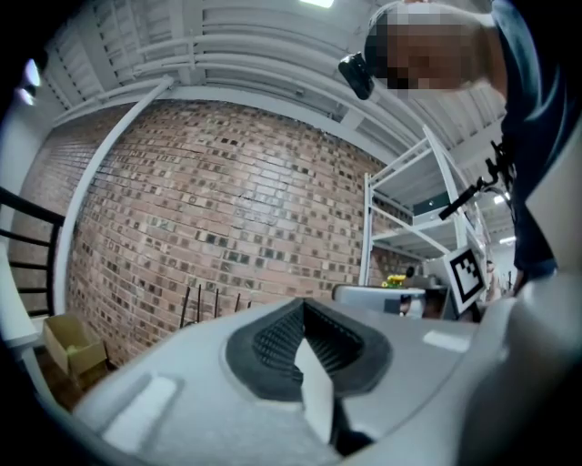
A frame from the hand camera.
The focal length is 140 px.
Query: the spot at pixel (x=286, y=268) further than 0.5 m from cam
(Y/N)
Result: Y
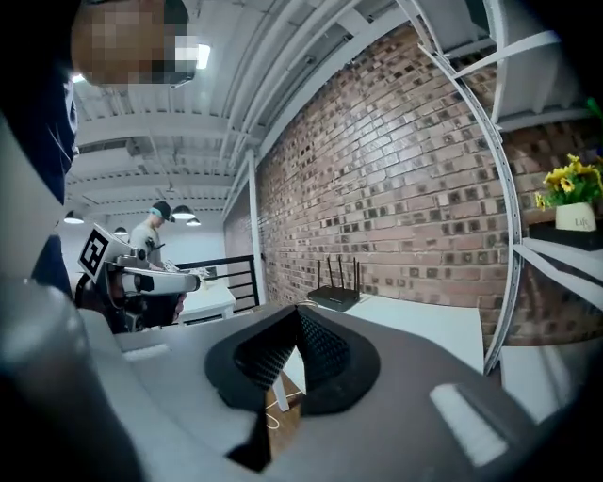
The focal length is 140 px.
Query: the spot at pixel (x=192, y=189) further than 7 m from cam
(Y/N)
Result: N
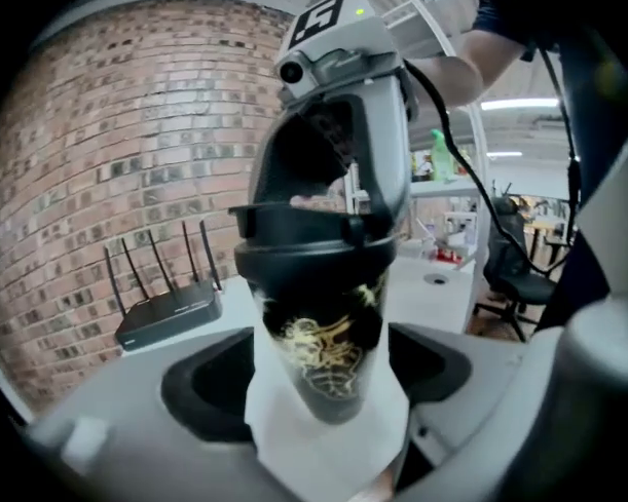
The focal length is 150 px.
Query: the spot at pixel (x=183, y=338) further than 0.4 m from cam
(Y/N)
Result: N
